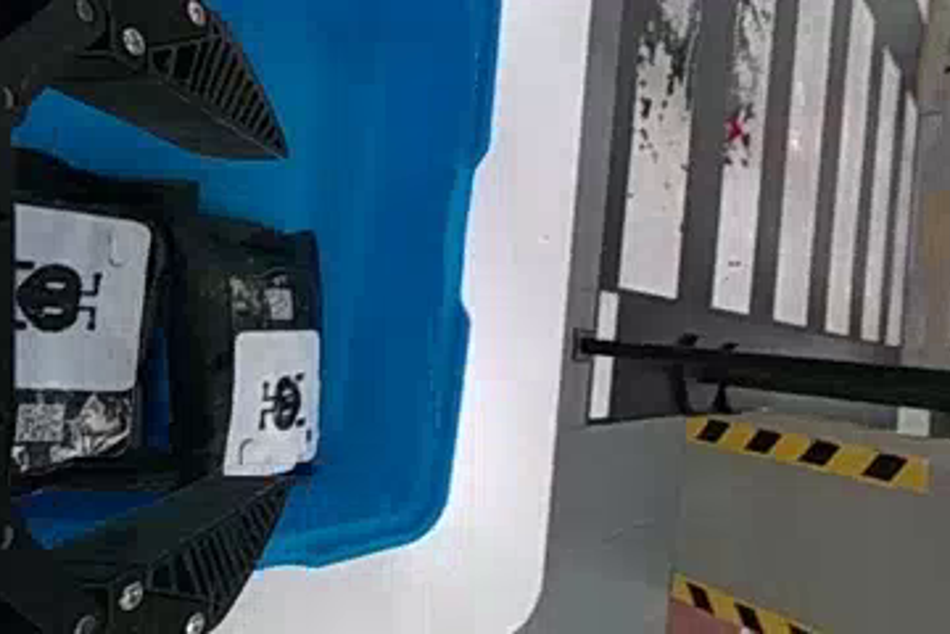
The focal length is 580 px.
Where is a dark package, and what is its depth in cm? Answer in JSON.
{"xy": [246, 291], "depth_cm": 24.8}
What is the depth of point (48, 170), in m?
0.212
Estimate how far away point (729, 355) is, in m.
1.407
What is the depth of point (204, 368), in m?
0.236
